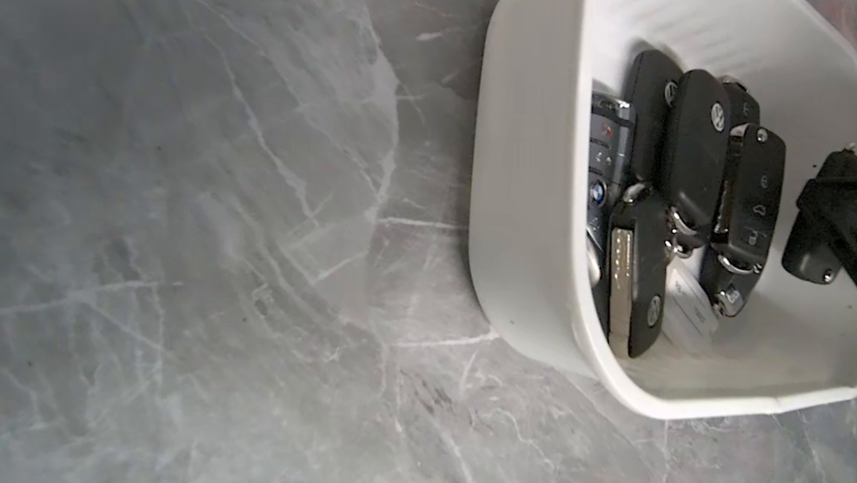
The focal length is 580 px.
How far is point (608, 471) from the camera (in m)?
0.26
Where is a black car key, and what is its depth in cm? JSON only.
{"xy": [752, 185], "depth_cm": 28.7}
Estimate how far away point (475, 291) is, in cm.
21.4
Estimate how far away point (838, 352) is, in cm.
29.5
